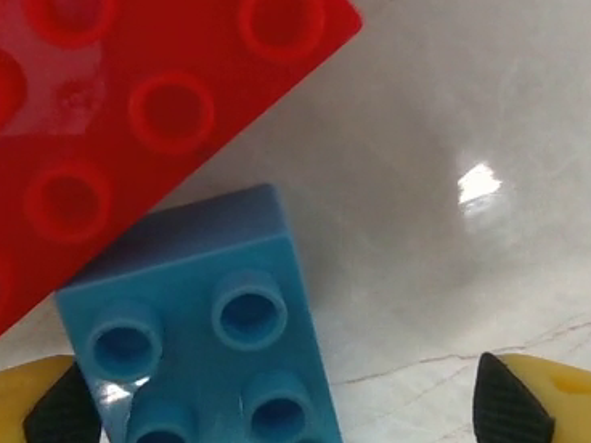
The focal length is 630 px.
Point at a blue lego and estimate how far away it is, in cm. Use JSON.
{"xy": [188, 320], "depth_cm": 8.1}
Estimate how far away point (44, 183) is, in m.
0.073
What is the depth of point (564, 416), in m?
0.069
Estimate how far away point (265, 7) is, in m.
0.071
